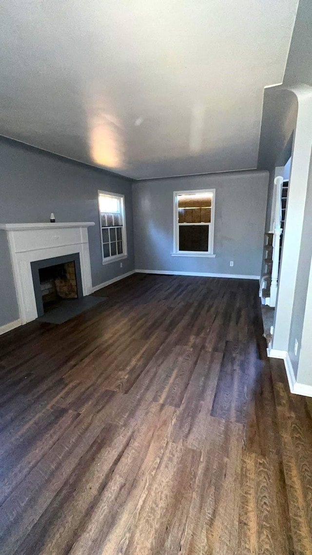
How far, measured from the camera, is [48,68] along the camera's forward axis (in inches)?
64.7

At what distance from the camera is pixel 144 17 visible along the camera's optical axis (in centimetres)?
124

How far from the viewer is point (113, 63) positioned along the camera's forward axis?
62.1 inches

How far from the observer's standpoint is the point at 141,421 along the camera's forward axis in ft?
5.82

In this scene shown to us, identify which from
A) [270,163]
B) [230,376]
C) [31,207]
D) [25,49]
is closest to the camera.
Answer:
[25,49]

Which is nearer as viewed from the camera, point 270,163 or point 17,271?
point 17,271

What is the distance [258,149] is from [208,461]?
13.0 feet

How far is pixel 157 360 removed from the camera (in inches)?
101

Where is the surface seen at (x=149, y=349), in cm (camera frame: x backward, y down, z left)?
(-279, 84, 7)

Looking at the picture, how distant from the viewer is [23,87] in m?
1.88

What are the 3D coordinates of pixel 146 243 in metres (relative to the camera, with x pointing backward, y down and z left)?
(-6.68, -0.96, 0.27)

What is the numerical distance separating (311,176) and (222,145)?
184cm

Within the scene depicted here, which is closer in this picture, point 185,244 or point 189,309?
point 189,309

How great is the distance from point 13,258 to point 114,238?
289 centimetres

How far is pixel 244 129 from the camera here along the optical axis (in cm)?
283

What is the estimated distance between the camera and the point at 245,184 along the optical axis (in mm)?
5449

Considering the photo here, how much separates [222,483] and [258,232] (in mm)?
5164

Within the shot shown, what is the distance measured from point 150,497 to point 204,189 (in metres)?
5.71

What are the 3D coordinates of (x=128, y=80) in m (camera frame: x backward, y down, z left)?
(-1.77, -1.46, 0.20)

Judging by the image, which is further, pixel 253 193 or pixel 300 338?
pixel 253 193

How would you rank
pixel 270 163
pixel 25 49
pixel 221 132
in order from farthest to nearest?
pixel 270 163
pixel 221 132
pixel 25 49

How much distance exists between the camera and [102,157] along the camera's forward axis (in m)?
3.98

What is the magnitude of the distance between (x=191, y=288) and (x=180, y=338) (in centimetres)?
225
